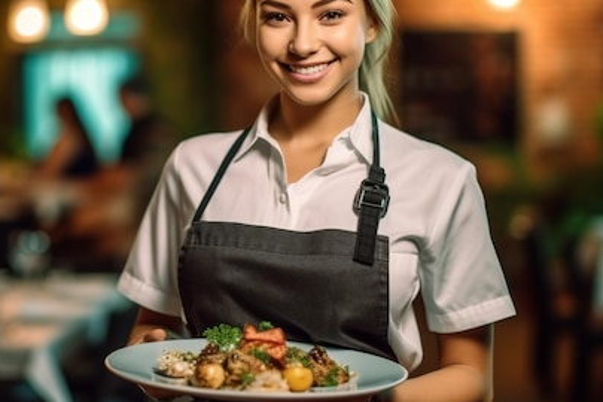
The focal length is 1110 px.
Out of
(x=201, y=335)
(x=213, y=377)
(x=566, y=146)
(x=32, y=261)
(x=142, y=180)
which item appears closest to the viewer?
(x=213, y=377)

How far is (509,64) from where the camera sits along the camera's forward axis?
9255mm

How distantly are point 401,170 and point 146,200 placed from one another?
474 cm

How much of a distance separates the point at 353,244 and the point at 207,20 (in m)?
8.25

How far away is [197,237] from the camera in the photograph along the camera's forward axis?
1.67 metres

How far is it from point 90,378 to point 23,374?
1.62 ft

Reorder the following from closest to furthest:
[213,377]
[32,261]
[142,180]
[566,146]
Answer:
[213,377], [32,261], [142,180], [566,146]

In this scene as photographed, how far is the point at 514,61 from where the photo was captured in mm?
9248

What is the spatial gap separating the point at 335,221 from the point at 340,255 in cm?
6

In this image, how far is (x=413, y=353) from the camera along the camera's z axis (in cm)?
165

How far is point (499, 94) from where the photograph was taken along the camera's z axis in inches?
365

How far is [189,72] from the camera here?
9638mm

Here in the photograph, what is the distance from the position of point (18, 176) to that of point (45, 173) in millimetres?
1000

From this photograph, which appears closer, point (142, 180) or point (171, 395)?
point (171, 395)

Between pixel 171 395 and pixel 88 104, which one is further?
pixel 88 104

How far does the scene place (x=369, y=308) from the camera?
158cm

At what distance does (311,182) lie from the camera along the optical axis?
1659 millimetres

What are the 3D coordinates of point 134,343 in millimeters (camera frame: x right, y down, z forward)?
(-263, 224, 1746)

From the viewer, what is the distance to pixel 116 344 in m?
3.62

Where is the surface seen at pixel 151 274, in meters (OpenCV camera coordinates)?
(-0.24, 0.12, 1.79)

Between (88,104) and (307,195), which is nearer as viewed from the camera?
(307,195)

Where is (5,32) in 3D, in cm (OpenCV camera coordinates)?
(-269, -154, 1001)

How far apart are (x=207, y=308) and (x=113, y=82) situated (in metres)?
8.66
